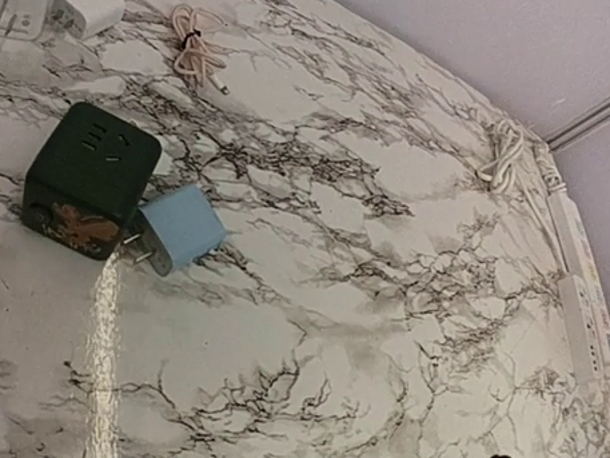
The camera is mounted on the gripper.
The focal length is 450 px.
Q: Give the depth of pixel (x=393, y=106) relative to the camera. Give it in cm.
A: Roughly 51.5 cm.
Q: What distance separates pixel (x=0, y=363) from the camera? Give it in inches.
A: About 7.2 in from the camera.
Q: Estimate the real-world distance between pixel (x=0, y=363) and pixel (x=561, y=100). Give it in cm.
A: Straight line: 95.8 cm.
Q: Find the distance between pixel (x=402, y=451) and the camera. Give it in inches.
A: Its depth is about 12.0 in.
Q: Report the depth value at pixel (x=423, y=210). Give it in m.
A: I'd estimate 0.455 m.
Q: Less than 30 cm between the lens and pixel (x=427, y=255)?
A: no
